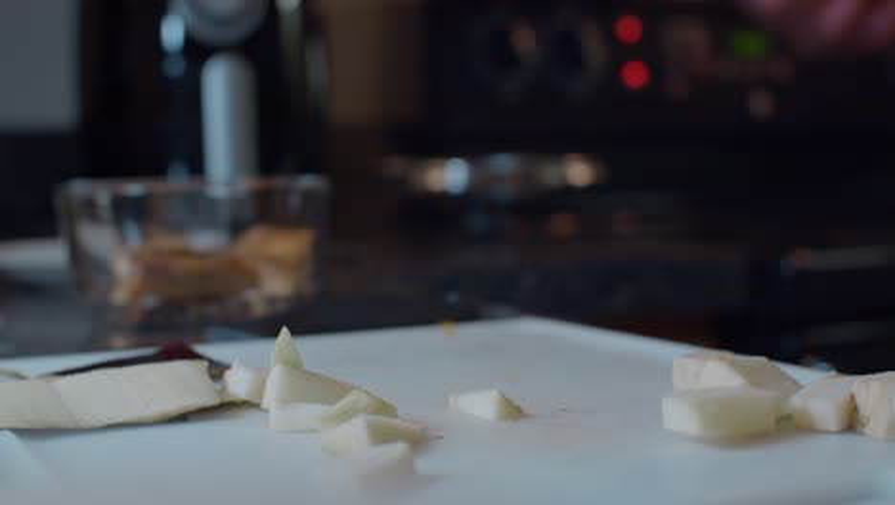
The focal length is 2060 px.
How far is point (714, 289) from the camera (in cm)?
128.1
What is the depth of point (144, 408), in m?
0.790
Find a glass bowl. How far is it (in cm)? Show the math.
Location: (192, 249)
Edge pixels: (69, 257), (324, 240)
Size in the image = √((324 - 69)² + (257 - 240)²) = 256 px
Actual size ≈ 14.0 cm
Depth = focal length · actual size / size in the image = 2060 · 14.0 / 256 = 112.7 cm
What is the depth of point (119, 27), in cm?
141.4
